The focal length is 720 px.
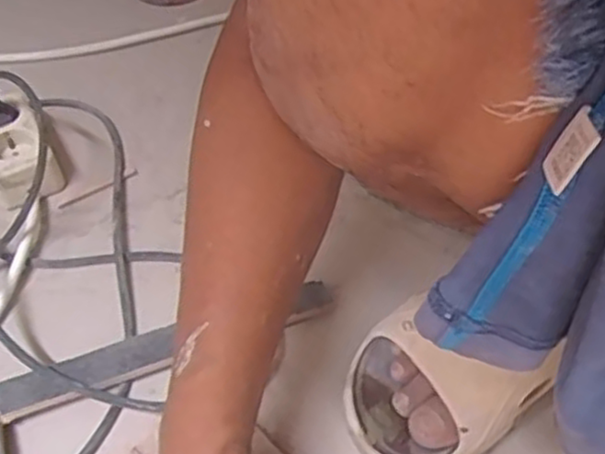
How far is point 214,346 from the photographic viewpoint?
1.188 ft

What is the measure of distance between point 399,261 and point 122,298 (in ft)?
0.726

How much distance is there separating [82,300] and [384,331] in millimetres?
248

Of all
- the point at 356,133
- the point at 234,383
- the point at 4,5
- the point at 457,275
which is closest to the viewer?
the point at 356,133

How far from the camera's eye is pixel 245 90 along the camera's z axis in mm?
385

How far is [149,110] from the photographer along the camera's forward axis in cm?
71.4

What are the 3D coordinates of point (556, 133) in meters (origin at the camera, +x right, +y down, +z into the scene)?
(0.070, -0.026, 0.196)

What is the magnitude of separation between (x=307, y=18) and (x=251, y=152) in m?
0.186

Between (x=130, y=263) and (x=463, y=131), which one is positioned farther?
(x=130, y=263)

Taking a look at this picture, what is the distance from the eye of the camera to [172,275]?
1.887ft

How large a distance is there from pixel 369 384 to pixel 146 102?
39.1cm

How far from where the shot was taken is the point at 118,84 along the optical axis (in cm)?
73.3

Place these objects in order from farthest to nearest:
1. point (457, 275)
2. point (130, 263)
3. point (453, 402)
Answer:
point (130, 263), point (453, 402), point (457, 275)

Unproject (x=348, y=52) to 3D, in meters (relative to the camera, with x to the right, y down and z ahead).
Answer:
(0.012, -0.047, 0.191)

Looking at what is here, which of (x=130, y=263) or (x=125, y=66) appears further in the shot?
(x=125, y=66)

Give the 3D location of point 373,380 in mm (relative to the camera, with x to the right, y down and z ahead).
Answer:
(48, 102, 478)

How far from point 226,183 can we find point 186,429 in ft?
0.413

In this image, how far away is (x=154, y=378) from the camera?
515 millimetres

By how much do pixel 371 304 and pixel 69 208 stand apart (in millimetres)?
280

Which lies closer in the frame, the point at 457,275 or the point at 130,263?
the point at 457,275

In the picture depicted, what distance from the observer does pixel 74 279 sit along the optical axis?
581mm

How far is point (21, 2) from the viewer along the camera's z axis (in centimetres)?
121.5

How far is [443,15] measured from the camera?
0.175 meters
